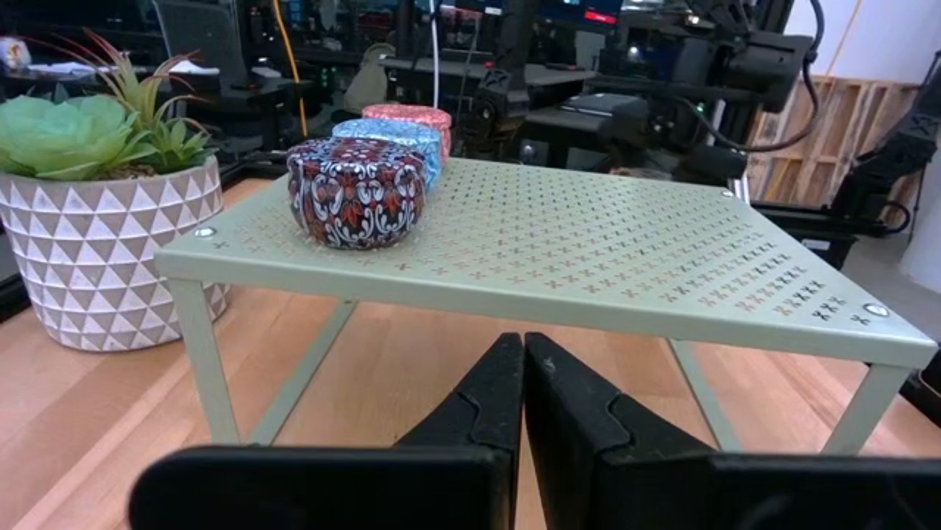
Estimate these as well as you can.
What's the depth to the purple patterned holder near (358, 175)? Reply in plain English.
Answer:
Roughly 0.182m from the viewpoint.
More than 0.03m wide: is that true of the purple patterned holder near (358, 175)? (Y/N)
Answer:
Y
